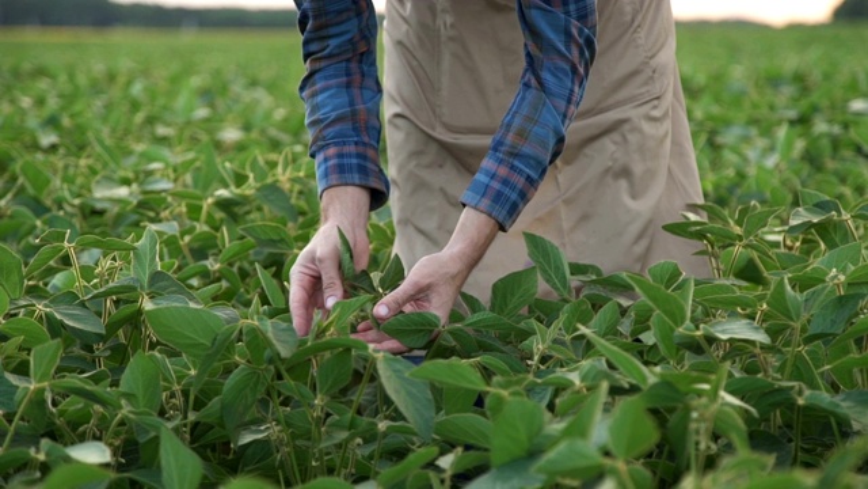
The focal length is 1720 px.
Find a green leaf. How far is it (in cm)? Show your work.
Pixel: (407, 393)
Endpoints: (383, 355), (430, 439)
Size in pixels = √((430 - 383)² + (439 - 355)²) = 96 px
Physical size ≈ 11.5 cm
Distance = focal length · physical size / size in pixels = 1720 · 11.5 / 96 = 206.0 cm
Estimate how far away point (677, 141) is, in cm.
305.3
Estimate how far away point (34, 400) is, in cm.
211.3
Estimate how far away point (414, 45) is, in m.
2.97
